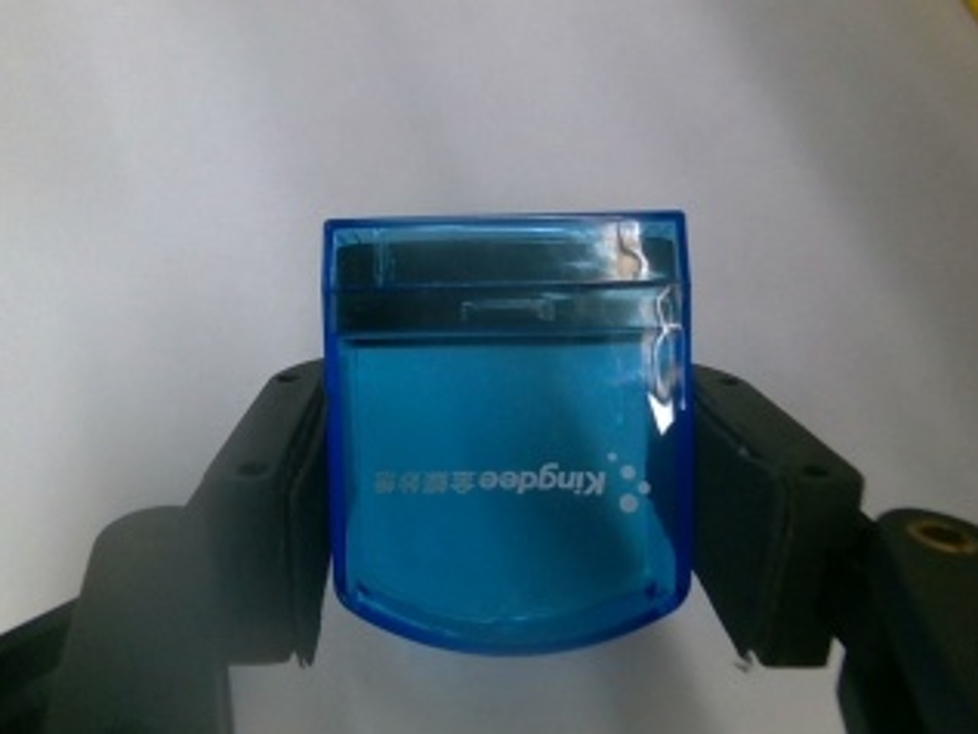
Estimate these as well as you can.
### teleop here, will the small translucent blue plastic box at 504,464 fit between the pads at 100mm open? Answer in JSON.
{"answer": true}

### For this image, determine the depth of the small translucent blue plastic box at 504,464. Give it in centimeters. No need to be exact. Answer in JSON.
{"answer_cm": 8}

